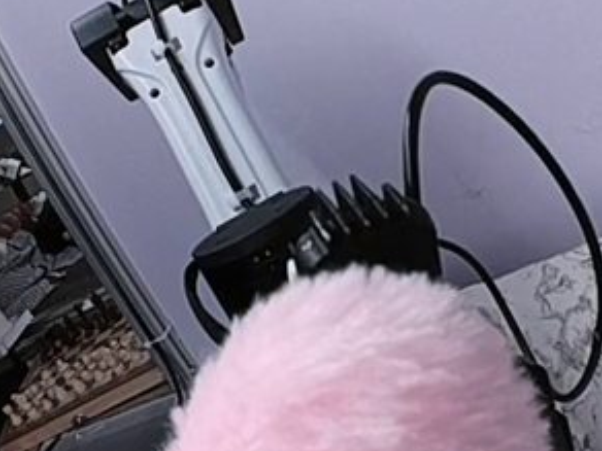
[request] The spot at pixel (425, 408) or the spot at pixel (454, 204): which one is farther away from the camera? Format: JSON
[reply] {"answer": "spot at pixel (454, 204)"}
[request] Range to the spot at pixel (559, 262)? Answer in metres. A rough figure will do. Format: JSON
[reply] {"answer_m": 0.70}
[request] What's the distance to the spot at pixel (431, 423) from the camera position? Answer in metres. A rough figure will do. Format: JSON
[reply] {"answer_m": 0.07}
